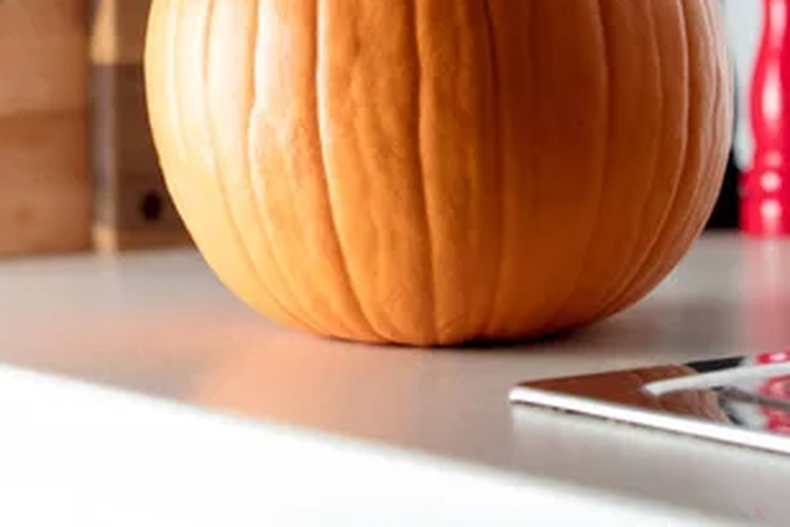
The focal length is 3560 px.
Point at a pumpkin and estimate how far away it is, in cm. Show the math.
Pixel: (438, 75)
Edge pixels: (147, 39), (729, 116)
Size in the image = √((729 - 147)² + (116 - 39)²) = 587 px
Physical size ≈ 26.6 cm
Depth = focal length · physical size / size in the image = 3560 · 26.6 / 587 = 161.3 cm
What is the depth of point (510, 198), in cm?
159.6
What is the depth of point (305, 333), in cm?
167.1
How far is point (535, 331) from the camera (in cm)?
164.3
